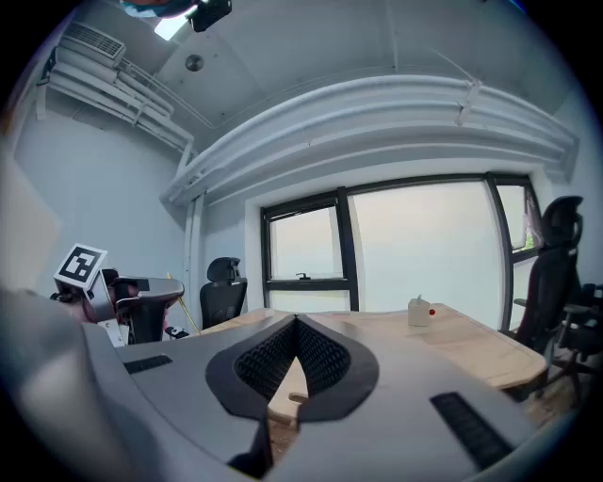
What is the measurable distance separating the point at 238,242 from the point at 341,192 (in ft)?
3.54

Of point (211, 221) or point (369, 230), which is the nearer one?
point (369, 230)

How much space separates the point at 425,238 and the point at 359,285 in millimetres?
711

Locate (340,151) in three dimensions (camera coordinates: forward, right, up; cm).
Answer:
(106.4, 33.1, 76.9)

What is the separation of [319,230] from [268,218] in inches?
22.97

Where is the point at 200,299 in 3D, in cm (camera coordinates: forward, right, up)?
(74.4, -63.0, -36.2)

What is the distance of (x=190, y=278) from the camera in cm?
126.9

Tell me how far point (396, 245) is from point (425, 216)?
15.26 inches

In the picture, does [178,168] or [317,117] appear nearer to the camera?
[317,117]

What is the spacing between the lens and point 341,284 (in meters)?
1.17

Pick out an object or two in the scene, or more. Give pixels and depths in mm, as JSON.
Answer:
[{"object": "carton", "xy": [417, 312], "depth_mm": 505}]

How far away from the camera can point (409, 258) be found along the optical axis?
103.3 cm

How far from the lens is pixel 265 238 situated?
1.51m

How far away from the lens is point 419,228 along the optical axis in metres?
1.02

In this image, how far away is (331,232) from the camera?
4.357 ft

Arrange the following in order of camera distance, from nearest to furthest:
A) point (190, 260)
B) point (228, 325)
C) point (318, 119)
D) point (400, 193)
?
1. point (228, 325)
2. point (318, 119)
3. point (400, 193)
4. point (190, 260)

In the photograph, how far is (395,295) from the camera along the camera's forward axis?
3.400ft

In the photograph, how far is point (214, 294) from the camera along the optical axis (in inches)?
31.28
